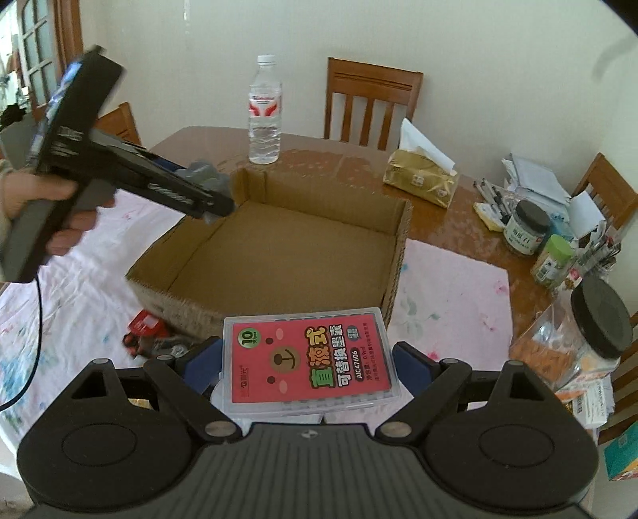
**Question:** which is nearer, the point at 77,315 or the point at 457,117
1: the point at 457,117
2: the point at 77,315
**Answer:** 2: the point at 77,315

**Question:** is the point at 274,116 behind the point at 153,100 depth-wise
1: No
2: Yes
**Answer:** 1: No

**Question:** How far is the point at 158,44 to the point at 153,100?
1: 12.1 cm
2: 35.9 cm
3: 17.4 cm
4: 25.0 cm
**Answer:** 2: 35.9 cm

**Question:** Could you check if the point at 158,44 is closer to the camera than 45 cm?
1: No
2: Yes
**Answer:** 1: No

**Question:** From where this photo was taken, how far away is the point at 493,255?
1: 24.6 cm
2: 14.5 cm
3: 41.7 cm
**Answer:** 3: 41.7 cm

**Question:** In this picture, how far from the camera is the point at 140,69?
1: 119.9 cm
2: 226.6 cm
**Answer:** 1: 119.9 cm

